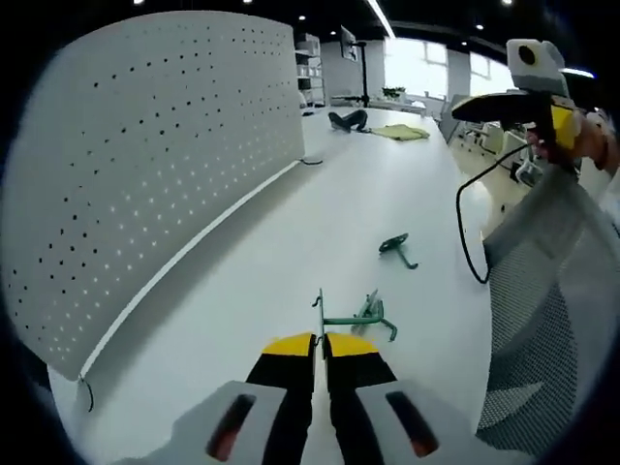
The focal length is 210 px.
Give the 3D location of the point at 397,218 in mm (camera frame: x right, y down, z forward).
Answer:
(128, -29, 300)

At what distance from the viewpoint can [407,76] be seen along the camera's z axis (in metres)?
3.692

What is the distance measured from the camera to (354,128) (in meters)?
0.781

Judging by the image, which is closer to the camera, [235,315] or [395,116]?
[235,315]

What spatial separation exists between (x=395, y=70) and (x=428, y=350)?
238.69 inches

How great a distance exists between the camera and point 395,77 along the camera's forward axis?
152.37 inches

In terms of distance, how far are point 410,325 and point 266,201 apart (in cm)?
30.5

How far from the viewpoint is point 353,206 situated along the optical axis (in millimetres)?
330

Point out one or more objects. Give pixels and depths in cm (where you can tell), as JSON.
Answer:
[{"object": "white bench", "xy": [291, 242], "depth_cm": 27.7}, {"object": "green hook assembly", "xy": [334, 319]}, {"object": "black cable", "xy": [461, 232]}]

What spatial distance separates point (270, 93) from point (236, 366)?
1.468 ft

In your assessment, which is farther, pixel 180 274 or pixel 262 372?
pixel 180 274

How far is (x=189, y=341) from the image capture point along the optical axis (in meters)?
0.169

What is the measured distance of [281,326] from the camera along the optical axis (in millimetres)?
186

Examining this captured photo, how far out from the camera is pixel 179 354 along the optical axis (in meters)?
0.156

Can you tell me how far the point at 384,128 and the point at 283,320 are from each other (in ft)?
2.892

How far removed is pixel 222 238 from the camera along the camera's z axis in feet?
0.965

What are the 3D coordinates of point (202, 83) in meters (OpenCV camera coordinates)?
(-0.164, -0.224, 0.202)

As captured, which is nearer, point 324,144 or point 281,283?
point 281,283
